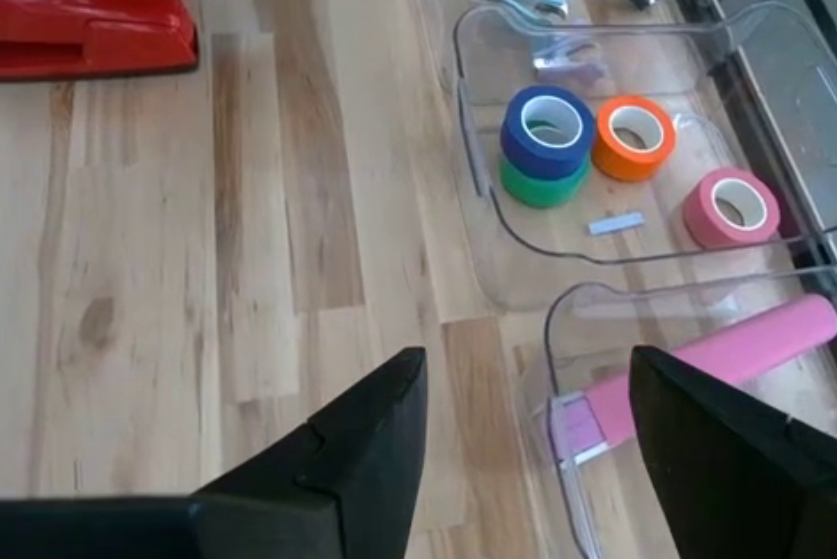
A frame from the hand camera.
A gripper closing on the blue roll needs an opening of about 6 centimeters.
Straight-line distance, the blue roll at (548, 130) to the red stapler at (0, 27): 35 centimeters.
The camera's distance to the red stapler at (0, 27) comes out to 36 centimeters.
